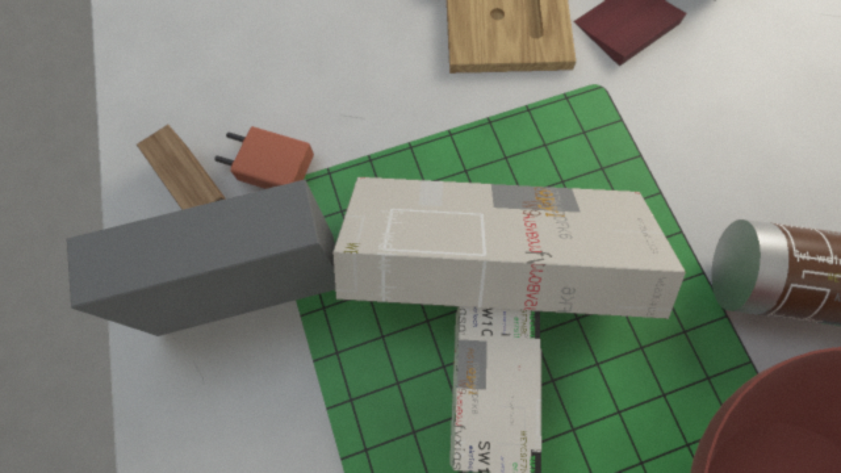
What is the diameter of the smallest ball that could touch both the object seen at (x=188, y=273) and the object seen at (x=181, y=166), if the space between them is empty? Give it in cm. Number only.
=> 2
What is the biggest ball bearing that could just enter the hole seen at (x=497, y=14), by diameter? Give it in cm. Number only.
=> 1
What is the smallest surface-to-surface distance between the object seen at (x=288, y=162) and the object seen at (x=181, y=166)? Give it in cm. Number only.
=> 1
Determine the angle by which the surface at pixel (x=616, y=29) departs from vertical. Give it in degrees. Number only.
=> 77
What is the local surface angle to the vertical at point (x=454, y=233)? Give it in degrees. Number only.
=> 52
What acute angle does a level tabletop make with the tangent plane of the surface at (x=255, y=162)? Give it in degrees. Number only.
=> 0
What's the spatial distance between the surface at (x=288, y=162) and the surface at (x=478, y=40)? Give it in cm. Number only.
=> 17
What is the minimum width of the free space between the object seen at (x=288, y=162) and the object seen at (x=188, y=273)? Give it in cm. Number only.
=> 3
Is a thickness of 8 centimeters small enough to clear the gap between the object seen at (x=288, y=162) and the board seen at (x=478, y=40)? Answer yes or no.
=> Yes
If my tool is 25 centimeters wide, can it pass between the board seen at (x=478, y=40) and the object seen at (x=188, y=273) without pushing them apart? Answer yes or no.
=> No
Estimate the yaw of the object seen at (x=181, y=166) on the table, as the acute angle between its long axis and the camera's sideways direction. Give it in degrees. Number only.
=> 52
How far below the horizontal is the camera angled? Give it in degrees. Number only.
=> 71
